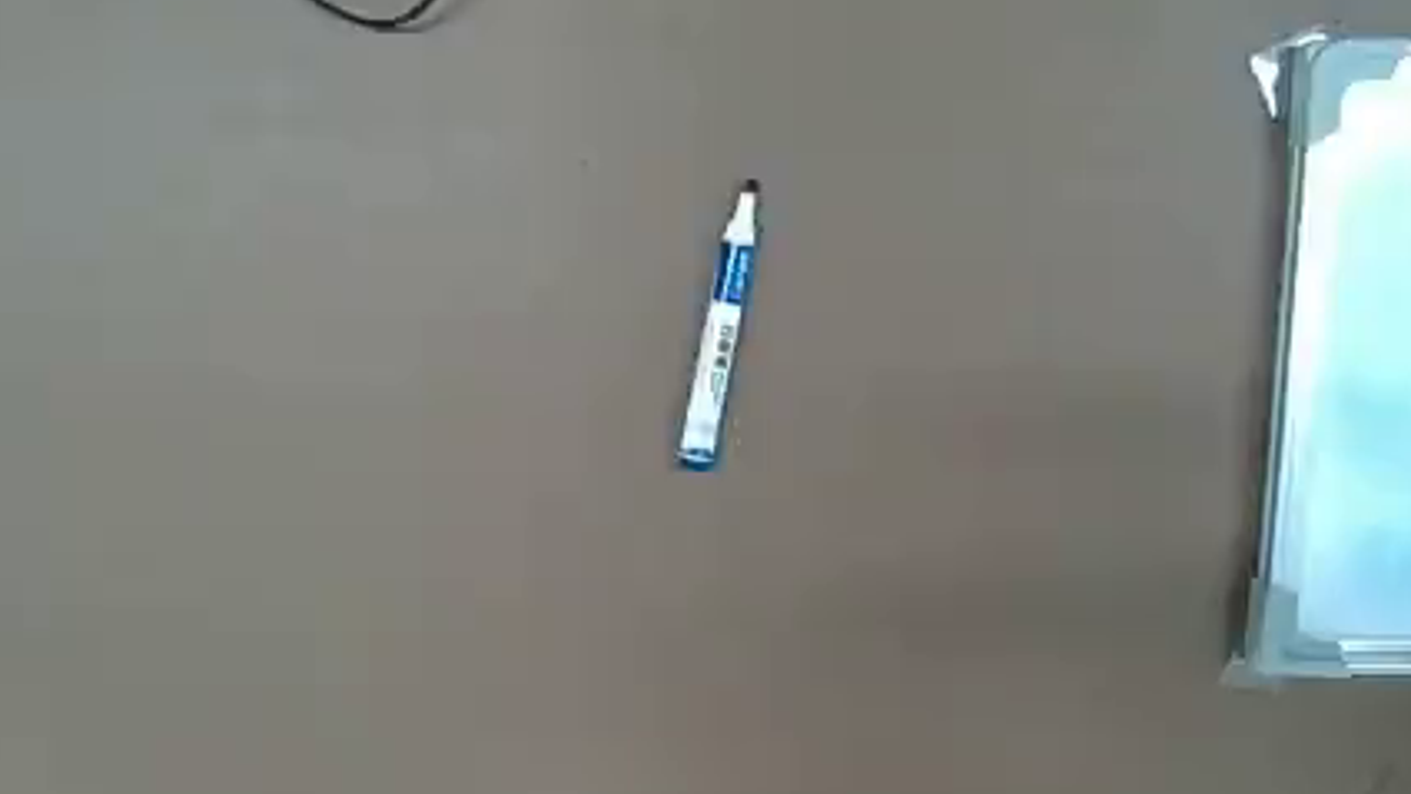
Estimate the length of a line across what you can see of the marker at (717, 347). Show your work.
Actual span ~ 13.6 cm
Edges: (695, 470), (748, 182)
Apparent span = sqrt((748 - 695)**2 + (470 - 182)**2) = 293 px
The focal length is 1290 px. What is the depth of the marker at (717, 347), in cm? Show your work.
Depth = focal length * actual span / apparent span = 1290 * 13.6 / 293 = 59.9 cm
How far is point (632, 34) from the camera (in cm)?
58.8
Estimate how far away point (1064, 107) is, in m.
0.591
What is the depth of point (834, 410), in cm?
61.7
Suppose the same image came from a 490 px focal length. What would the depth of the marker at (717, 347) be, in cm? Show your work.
Depth = focal length * actual span / apparent span = 490 * 13.6 / 293 = 22.7 cm
